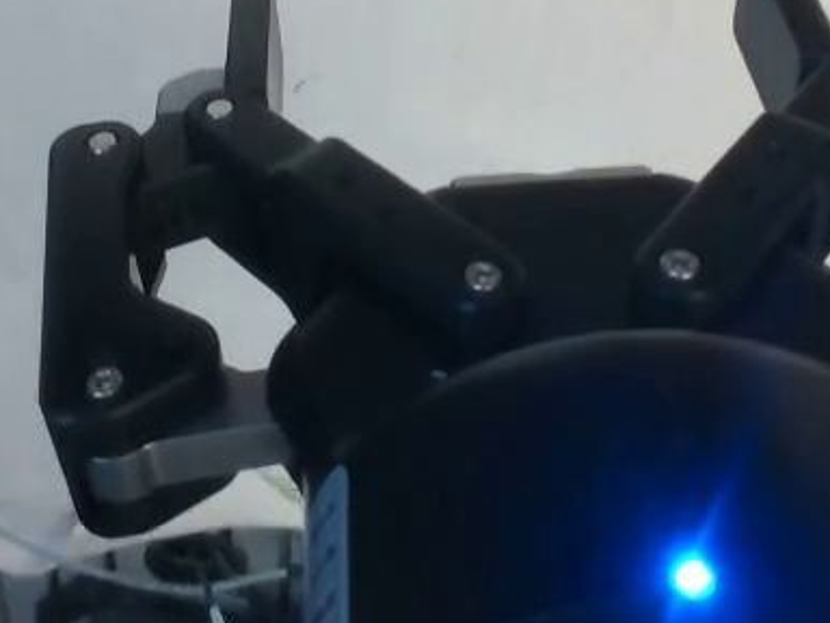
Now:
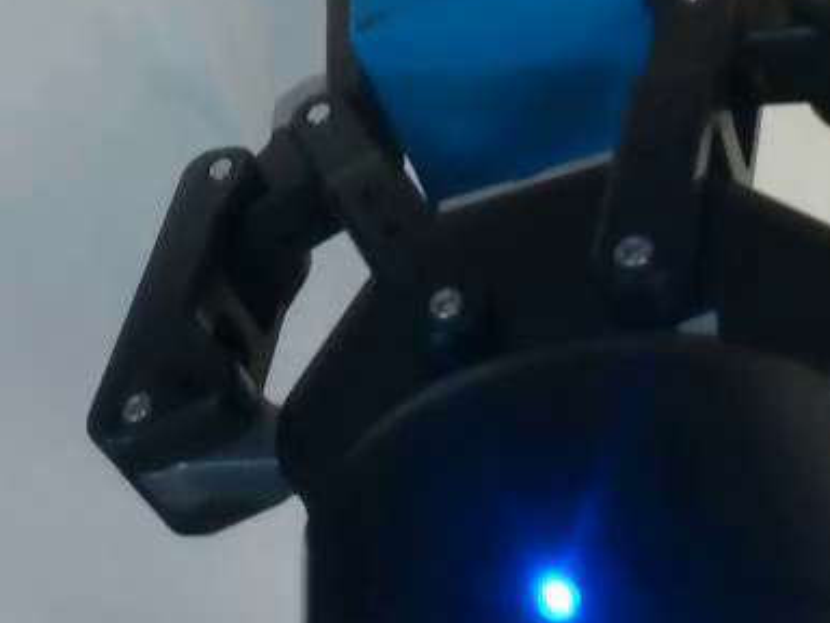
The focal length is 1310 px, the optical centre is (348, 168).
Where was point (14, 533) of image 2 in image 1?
out of view
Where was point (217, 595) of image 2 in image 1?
[119, 63]
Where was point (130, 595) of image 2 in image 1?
[33, 51]
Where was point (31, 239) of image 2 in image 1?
out of view
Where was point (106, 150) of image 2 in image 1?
out of view
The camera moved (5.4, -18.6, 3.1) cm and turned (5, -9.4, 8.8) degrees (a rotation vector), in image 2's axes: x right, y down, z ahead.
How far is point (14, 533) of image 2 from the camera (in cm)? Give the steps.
In image 1: out of view, so can't triangulate
Estimated depth ≈ 60.4 cm
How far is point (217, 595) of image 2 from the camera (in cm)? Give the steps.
In image 1: (119, 63)
Lens distortion: small
Without the rotation = (119, 63) rotated by (-5, 9.4, -8.8) degrees = (331, 197)
Shift in y = 197 − 595 = -398 px
Pixels from centre = 197 − 168 = 29 px
Depth = (focal length × move down − pixels from centre × move ahead) ÷ shift = (1310 × (-18.6) − 29 × 3.1) ÷ (-398) = (-24366 − 89.9) ÷ (-398) = -24455.9 ÷ (-398) = 61.4 cm
